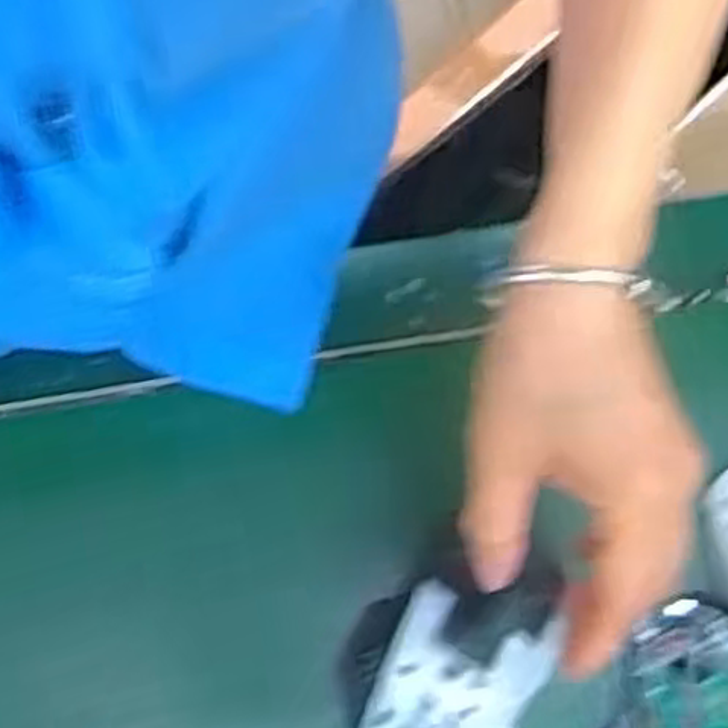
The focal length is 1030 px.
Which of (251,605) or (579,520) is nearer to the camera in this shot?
(579,520)

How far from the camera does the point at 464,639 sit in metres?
0.413

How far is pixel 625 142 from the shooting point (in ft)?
1.068

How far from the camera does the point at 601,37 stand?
13.13 inches

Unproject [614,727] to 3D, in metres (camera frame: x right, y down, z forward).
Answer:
(0.104, 0.150, 0.439)

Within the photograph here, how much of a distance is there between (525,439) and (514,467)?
1.0 centimetres

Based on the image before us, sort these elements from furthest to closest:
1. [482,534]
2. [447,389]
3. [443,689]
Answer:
[447,389]
[443,689]
[482,534]

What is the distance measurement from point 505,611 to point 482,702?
36 mm

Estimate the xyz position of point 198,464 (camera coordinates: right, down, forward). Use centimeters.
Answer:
(-8.1, 4.9, 50.5)

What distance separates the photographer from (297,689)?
1.580ft

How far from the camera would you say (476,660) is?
0.412m

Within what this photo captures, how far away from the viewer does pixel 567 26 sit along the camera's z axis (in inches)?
13.77

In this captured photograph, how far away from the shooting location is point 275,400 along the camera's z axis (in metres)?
0.461

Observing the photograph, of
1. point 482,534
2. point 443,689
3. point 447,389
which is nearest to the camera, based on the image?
point 482,534

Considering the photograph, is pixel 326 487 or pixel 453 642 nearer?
pixel 453 642

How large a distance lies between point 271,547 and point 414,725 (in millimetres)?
118

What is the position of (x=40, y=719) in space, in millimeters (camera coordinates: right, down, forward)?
(-146, 160, 468)

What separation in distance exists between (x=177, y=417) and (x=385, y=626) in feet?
0.493

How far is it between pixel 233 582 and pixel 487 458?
0.205 metres

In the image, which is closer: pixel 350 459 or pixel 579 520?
pixel 579 520

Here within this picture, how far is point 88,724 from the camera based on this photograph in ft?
1.549

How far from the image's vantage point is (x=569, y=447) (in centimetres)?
32.0

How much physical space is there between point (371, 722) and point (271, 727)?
8.1 cm
